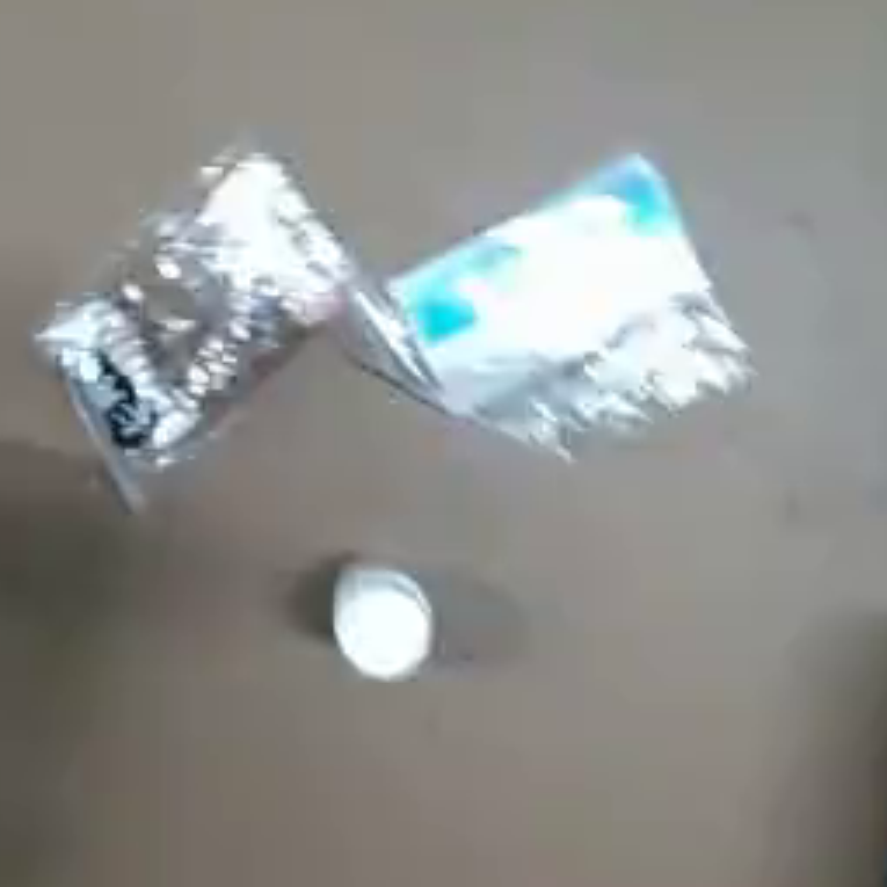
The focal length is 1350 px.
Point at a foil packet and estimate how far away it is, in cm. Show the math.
Position in the image: (231, 273)
Edge pixels: (85, 419), (309, 206)
Apparent span = sqrt((309 - 85)^2 + (419 - 206)^2) = 309 px
Physical span ≈ 10.9 cm
Depth = focal length * physical span / apparent span = 1350 * 10.9 / 309 = 47.6 cm
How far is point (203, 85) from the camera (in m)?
0.463
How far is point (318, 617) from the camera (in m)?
0.492
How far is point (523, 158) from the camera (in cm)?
46.5
